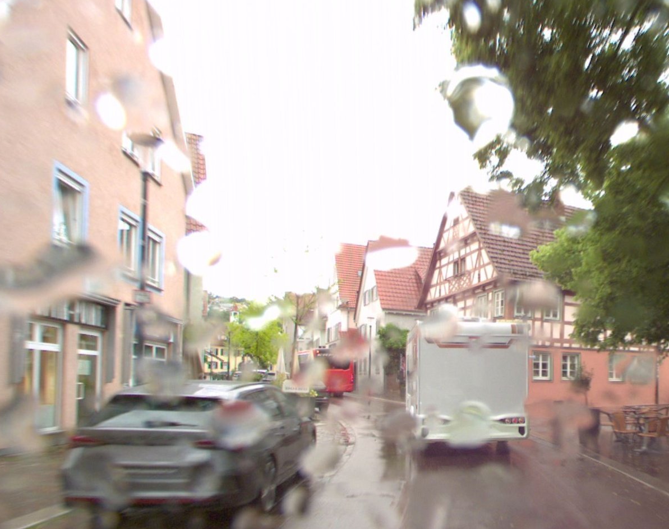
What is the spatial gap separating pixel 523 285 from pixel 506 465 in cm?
1398

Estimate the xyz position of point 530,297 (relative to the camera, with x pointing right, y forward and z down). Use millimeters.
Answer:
(8333, 22250, 1164)

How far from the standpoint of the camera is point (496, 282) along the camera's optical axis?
22.9 metres

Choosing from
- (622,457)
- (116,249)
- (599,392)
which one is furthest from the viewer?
(599,392)

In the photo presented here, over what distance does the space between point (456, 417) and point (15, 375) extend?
730 centimetres

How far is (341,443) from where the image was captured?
12395 millimetres

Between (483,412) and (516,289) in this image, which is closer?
(483,412)

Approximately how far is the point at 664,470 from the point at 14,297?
1072 centimetres

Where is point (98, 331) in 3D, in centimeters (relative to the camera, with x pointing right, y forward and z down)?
(-480, 1360, 155)

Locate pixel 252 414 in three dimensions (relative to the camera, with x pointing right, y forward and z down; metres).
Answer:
(-0.82, 6.04, 1.57)

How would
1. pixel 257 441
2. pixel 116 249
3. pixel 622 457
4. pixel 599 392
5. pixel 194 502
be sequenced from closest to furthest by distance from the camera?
pixel 194 502
pixel 257 441
pixel 622 457
pixel 116 249
pixel 599 392

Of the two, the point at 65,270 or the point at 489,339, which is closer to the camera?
the point at 489,339

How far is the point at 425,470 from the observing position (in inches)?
374

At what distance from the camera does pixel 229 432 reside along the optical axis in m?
5.53

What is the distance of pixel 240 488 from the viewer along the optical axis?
17.8 feet

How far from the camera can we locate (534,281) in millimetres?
21989

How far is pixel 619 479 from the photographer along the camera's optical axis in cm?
654

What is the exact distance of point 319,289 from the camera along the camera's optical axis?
19.2 m

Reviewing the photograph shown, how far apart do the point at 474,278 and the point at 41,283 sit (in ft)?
58.5

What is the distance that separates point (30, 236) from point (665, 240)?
11191mm

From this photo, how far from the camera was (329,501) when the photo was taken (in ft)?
21.2

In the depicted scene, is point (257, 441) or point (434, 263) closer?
point (257, 441)

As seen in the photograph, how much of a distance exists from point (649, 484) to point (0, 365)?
33.1ft
